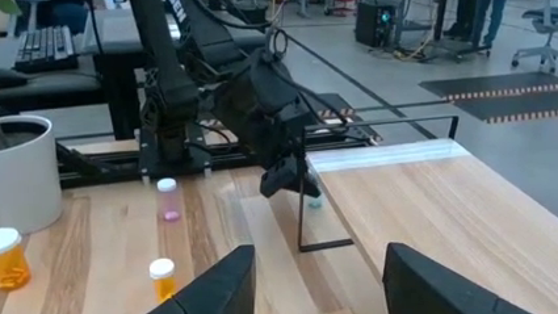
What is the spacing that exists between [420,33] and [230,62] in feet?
17.06

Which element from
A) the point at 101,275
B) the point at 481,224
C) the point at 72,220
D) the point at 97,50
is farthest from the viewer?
the point at 97,50

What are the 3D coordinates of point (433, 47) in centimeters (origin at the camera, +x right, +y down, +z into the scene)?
(178.0, -124.2, 498.0)

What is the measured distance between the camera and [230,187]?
73.3 centimetres

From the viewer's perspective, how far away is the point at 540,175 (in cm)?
256.9

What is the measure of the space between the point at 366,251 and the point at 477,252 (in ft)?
0.30

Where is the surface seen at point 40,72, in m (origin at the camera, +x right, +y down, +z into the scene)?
(-0.606, -0.212, 1.097)

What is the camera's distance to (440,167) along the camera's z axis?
48.7 centimetres

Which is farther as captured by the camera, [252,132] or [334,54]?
[334,54]

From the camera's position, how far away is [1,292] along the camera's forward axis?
504mm

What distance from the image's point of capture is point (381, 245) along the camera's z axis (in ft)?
1.18

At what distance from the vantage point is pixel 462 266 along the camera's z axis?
334 mm

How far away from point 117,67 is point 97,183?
1.313 feet

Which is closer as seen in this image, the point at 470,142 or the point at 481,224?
the point at 481,224

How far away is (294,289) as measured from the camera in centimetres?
50.9

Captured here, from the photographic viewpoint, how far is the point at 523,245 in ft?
1.17

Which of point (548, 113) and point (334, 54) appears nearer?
point (548, 113)

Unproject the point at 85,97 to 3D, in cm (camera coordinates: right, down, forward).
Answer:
(-47.3, -14.3, 105.8)

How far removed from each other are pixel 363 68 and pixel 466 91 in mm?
1094

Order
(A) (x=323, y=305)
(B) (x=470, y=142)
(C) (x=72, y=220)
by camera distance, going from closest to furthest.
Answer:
(A) (x=323, y=305) < (C) (x=72, y=220) < (B) (x=470, y=142)

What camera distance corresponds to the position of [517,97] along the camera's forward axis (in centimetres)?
380.5

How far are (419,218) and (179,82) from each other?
0.46 m

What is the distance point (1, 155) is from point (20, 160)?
0.02m
